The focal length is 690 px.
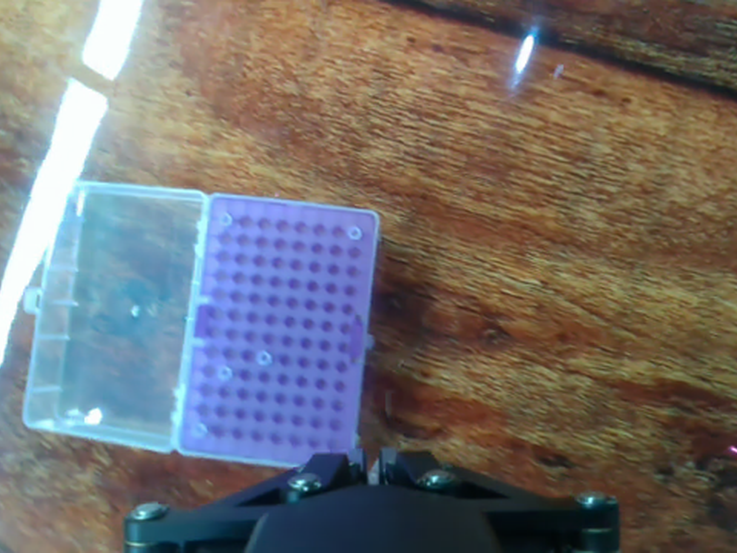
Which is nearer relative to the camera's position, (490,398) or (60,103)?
(490,398)

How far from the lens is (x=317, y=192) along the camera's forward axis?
1.232 feet

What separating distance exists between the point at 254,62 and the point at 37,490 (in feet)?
0.847

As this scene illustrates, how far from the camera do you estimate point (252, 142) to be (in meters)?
0.380

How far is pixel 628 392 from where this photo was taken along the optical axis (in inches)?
14.11

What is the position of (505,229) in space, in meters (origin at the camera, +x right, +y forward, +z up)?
(0.073, 0.368, 0.025)

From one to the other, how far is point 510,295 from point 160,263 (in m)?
0.189

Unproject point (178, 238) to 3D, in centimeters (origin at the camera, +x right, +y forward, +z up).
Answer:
(-10.2, 37.7, 2.0)

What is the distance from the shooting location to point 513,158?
14.53 inches

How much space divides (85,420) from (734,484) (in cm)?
34.0

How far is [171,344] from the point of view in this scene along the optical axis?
0.374 metres

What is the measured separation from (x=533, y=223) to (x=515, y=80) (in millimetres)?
78

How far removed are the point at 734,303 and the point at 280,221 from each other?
9.31 inches

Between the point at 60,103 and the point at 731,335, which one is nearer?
the point at 731,335

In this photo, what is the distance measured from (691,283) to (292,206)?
21.0 centimetres

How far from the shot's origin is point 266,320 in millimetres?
328

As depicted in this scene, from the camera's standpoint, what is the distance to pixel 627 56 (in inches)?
14.48

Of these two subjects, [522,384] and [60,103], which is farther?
[60,103]

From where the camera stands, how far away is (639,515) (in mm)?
354

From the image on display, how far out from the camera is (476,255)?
36.8 centimetres

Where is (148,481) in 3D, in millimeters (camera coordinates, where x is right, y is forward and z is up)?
(-117, 373, -109)
